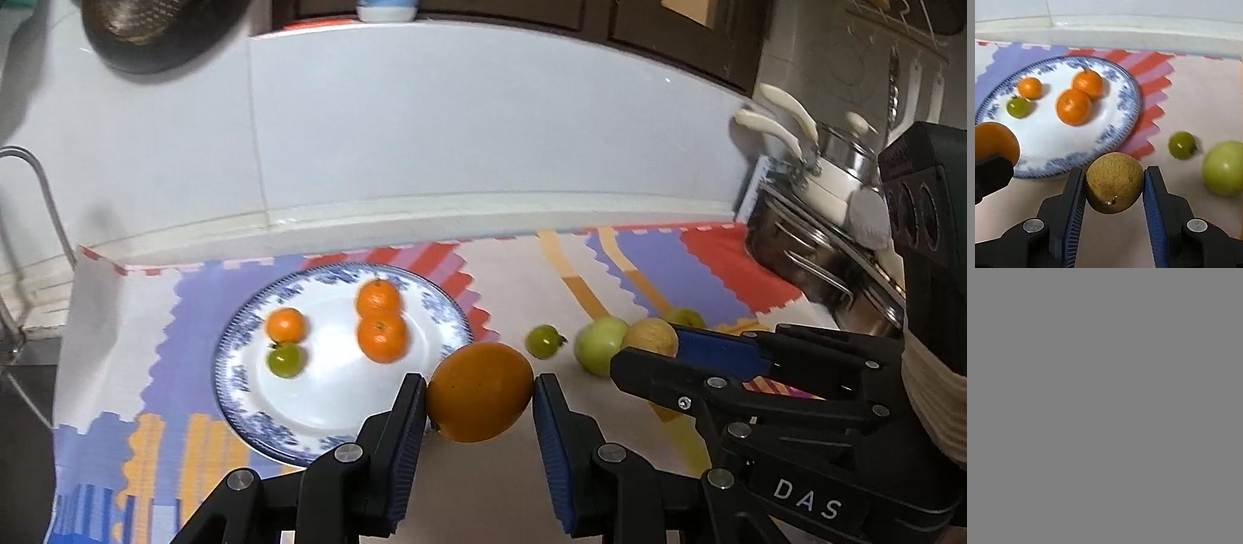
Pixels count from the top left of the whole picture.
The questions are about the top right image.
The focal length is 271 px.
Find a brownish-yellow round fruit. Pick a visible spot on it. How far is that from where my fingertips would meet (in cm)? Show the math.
Where the fingertips would meet: at (1116, 176), depth: about 12.9 cm
Brownish-yellow round fruit: at (1114, 182), depth: about 10.9 cm
Ahead = object depth - fingertip depth = 10.9 - 12.9 = -2.0 cm
Right of the fingertips: about -0.1 cm
Down from the fingertips: about -0.3 cm
Distance = sqrt(ahead^2 + right^2 + down^2) = sqrt((-2.0)^2 + (-0.1)^2 + (-0.3)^2) = 2.0 cm
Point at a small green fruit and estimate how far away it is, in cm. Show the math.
Position in the image: (1183, 146)
Edge pixels: (1183, 131), (1183, 160)
Span in the image = 160 - 131 = 29 px
Physical span: about 2.8 cm
Distance = focal length * physical span / span in the image = 271 * 2.8 / 29 = 26.2 cm
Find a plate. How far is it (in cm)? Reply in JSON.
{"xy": [1130, 107], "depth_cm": 31.2}
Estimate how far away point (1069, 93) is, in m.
0.306
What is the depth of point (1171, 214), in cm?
9.0
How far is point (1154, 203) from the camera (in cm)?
10.0
